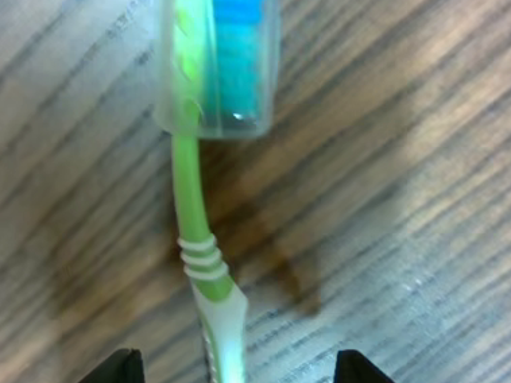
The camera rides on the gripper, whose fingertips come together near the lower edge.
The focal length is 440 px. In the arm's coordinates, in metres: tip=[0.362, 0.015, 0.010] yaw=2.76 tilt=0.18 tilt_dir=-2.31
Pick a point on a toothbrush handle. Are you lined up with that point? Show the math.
Toothbrush handle: pixel (205, 250)
Going straight down, the gripper lands at: (226, 338)
Offset right in the picture ~ -0.004 m
Offset up in the picture ~ 0.023 m
Picture right, in the arm's axes = (cos(yaw), sin(yaw)) = (cos(2.76), sin(2.76)) = (-0.928, 0.372)
Picture up, in the arm's axes = (-sin(yaw), cos(yaw)) = (-0.372, -0.928)
Move = offset right * picture right + offset up * picture up = -0.004 * (-0.928, 0.372) + 0.023 * (-0.372, -0.928) = (-0.005, -0.023) m
Goal = tip + move = (0.362, 0.015) + (-0.005, -0.023) = (0.357, -0.008) m
Length of the move = sqrt((-0.005)**2 + (-0.023)**2) = 0.024 m
Lined up (within 0.02 m)? 0.024 >= 0.02, so no
